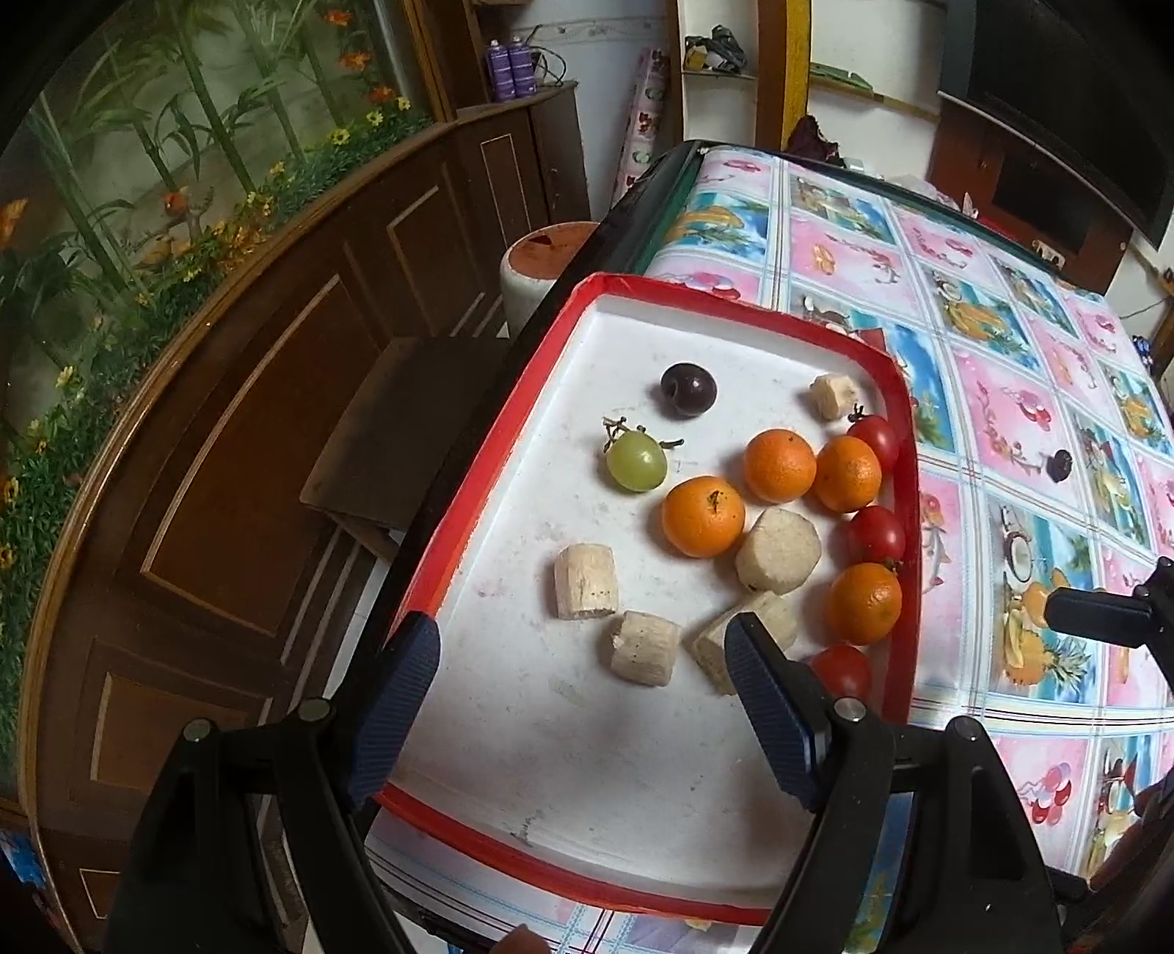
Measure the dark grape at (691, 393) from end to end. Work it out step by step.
Actual size ≈ 2.8 cm
Edges: (669, 366), (706, 410)
Apparent size = √((706 − 669)² + (410 − 366)²) = 57 px
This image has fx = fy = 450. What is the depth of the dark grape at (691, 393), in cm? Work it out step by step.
Depth = focal length × actual size / apparent size = 450 × 2.8 / 57 = 22.1 cm
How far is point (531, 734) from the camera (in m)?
0.16
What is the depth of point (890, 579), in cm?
15.1
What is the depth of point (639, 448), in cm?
19.4
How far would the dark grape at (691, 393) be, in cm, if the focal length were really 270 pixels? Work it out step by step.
Depth = focal length × actual size / apparent size = 270 × 2.8 / 57 = 13.3 cm
